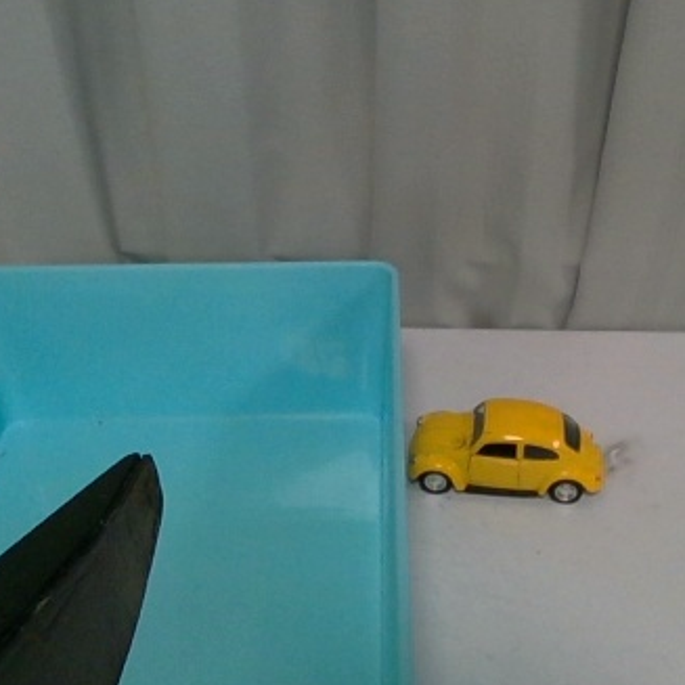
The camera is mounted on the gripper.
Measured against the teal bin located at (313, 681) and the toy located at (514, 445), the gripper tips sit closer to the teal bin.
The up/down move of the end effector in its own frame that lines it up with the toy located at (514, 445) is 0.218 m down.
